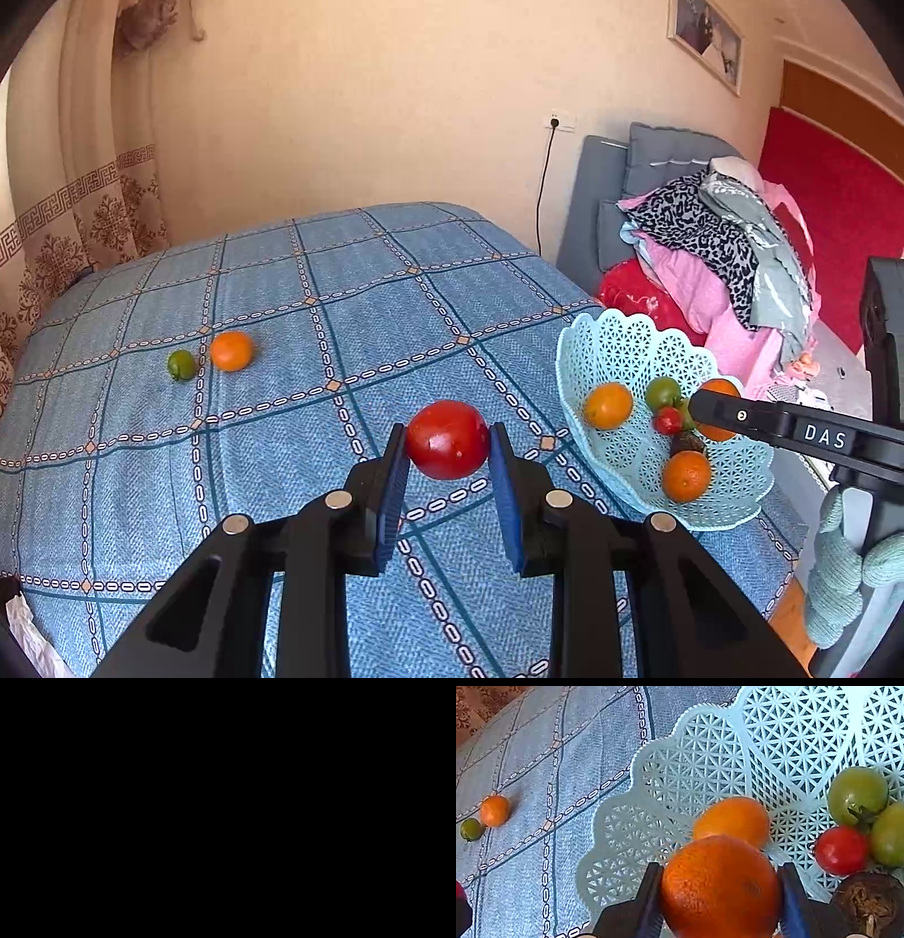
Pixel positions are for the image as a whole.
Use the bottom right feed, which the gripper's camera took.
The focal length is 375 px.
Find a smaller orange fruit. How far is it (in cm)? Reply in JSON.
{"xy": [732, 817], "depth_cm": 19.8}
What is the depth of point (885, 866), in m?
0.17
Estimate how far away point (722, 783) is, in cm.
23.4
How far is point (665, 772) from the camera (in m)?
0.22
